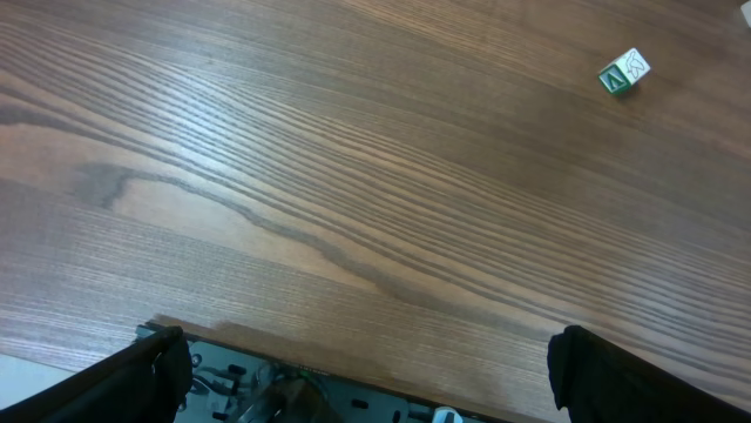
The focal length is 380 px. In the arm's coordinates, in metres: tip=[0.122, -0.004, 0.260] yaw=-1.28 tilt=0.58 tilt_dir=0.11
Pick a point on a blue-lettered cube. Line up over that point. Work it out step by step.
Blue-lettered cube: pixel (629, 68)
Where the gripper would land: (343, 279)
Error right in the image ~ 0.291 m
Error up in the image ~ 0.218 m
Image right, in the arm's axes = (cos(yaw), sin(yaw)) = (cos(-1.28), sin(-1.28)) = (0.287, -0.958)
Image up, in the arm's axes = (-sin(yaw), cos(yaw)) = (0.958, 0.287)
Move = error right * image right + error up * image up = 0.291 * (0.287, -0.958) + 0.218 * (0.958, 0.287) = (0.292, -0.216) m
Goal = tip + move = (0.122, -0.004) + (0.292, -0.216) = (0.414, -0.220) m
Length of the move = sqrt(0.292**2 + (-0.216)**2) = 0.363 m
Lined up before the move (within 0.02 m)? 0.363 >= 0.02, so no
